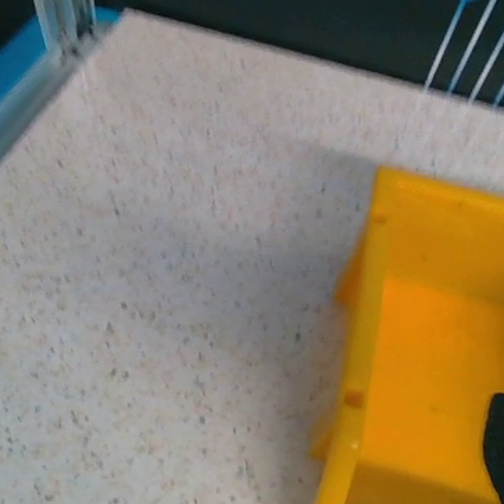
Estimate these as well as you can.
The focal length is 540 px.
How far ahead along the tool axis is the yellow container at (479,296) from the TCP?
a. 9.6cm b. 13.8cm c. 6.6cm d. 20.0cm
d
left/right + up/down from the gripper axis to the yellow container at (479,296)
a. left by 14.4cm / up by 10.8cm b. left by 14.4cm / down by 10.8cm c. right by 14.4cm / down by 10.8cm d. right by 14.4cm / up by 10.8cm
c
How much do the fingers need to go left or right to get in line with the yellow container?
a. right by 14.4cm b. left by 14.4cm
a
